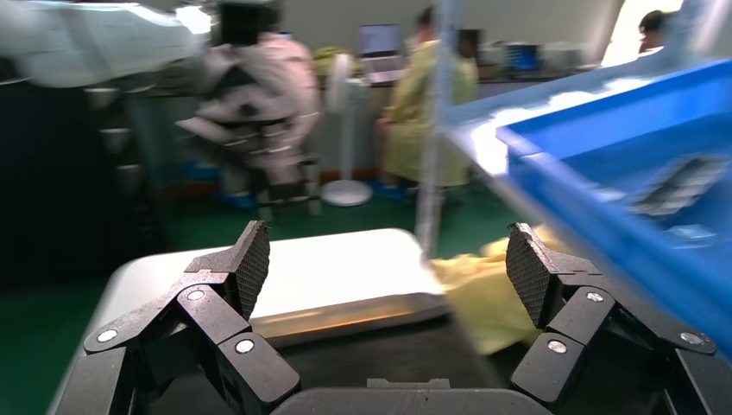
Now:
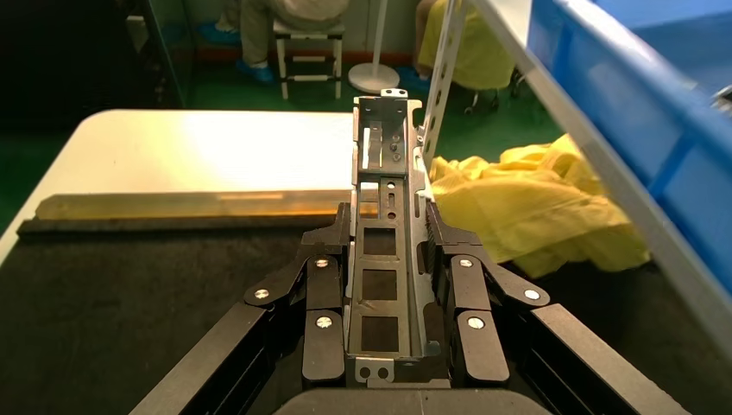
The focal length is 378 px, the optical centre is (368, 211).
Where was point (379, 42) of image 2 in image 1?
[348, 163]
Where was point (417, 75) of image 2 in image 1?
[383, 185]
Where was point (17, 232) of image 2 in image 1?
hidden
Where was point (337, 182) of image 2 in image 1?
[361, 294]
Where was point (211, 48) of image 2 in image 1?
[193, 184]
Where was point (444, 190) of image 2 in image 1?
[452, 286]
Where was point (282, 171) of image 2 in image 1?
[310, 290]
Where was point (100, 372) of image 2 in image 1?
out of view
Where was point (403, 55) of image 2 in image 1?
[367, 169]
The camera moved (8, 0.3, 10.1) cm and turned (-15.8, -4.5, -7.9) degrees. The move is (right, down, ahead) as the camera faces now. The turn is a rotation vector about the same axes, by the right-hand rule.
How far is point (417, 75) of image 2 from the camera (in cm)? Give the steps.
In image 1: (383, 185)
Lens distortion: small
Without the rotation = (383, 185) rotated by (15.8, 4.5, 7.9) degrees = (426, 80)
Parallax in x = 426 − 417 = 9 px, too small to triangulate
Estimated depth ≈ 243.8 cm
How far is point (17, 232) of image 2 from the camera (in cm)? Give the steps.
In image 1: hidden, so can't triangulate
Estimated depth ≈ 44.6 cm
